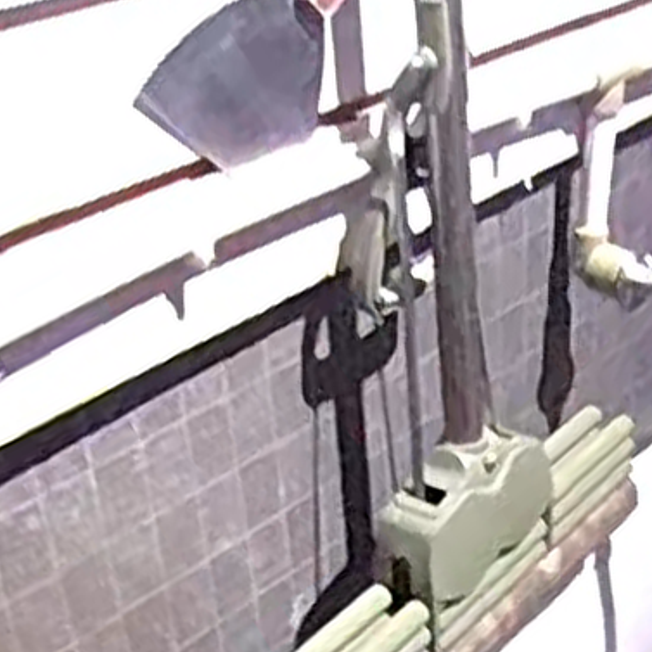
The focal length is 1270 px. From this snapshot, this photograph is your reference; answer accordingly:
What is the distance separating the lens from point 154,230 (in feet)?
2.155

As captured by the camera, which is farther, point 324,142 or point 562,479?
point 562,479

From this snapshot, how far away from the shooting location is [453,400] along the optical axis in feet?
2.596

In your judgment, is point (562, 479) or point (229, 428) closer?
point (229, 428)

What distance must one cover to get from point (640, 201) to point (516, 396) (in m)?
0.218

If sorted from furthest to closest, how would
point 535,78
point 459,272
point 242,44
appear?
point 535,78
point 459,272
point 242,44

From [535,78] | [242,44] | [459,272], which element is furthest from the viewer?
[535,78]

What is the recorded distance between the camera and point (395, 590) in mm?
796

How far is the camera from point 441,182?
720 mm

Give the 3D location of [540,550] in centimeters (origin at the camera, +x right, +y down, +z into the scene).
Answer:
(15.1, 15.9, 88.3)

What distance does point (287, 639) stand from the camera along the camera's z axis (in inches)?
34.29

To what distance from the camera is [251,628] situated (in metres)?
0.841

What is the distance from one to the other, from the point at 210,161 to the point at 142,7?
84 mm

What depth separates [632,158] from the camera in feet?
3.495

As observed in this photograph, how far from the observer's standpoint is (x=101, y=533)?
2.383ft

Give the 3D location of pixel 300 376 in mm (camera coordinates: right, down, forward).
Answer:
(-16, 32, 807)

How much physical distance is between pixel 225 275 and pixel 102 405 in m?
0.095

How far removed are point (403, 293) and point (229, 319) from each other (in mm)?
116

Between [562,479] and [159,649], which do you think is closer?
[159,649]

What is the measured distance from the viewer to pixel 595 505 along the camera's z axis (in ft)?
3.044

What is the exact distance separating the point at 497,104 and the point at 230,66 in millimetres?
216

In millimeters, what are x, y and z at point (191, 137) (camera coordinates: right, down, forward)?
(-68, -96, 674)

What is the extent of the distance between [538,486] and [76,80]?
402mm
